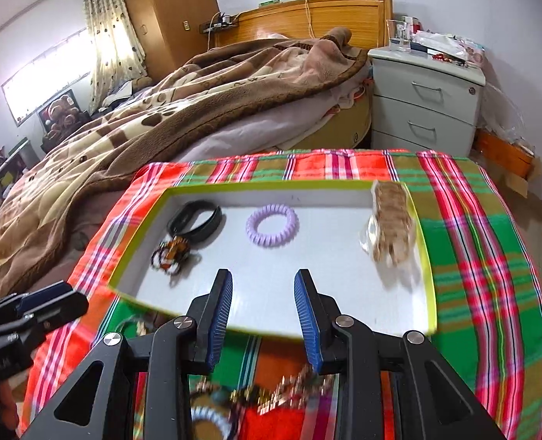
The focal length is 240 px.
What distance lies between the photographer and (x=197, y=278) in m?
0.214

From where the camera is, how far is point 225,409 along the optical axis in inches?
4.98

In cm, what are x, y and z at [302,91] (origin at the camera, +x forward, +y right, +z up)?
(53.2, 8.2, 32.0)

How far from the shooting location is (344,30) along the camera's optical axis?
68.4cm

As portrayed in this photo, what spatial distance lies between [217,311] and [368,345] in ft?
0.184

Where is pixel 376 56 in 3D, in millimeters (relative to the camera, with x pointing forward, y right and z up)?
(577, 346, 520)

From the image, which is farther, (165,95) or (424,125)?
(165,95)

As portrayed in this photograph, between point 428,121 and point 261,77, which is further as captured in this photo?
point 261,77

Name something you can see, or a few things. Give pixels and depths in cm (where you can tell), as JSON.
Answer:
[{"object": "brown beaded bracelet", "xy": [172, 253]}, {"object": "purple coil hair tie", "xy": [271, 225]}, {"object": "black band", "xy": [197, 220]}, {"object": "green-rimmed white tray", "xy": [432, 305], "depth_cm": 12.9}]

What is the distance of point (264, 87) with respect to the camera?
55.4 centimetres

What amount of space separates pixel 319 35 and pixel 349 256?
129.1cm

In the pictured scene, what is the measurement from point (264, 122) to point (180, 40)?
160.3 centimetres

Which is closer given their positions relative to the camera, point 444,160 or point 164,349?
point 164,349

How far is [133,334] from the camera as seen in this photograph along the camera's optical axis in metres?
0.180

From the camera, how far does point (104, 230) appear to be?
289mm

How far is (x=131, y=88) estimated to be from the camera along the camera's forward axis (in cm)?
171.6

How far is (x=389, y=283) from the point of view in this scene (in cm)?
17.7

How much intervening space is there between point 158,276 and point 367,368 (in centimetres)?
22.2
